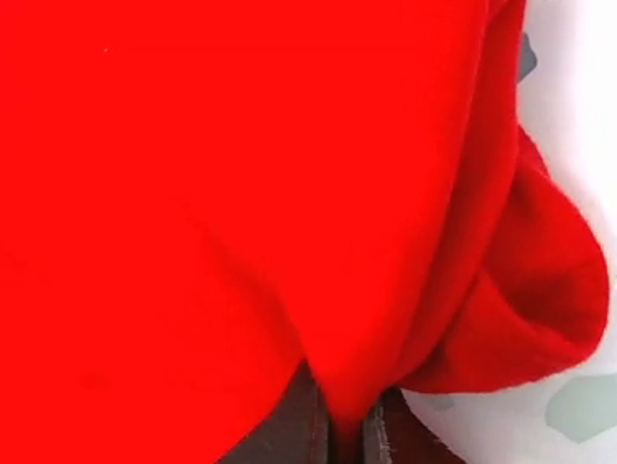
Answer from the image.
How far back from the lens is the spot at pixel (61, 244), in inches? 6.7 inches.
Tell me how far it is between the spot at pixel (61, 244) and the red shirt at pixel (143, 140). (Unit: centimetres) 3.8 centimetres.
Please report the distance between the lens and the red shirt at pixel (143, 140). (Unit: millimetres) 157 millimetres.
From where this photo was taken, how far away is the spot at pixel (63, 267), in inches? 6.8 inches.
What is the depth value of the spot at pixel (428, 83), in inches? 4.7 inches.
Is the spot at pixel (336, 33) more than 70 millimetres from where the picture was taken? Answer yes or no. Yes.
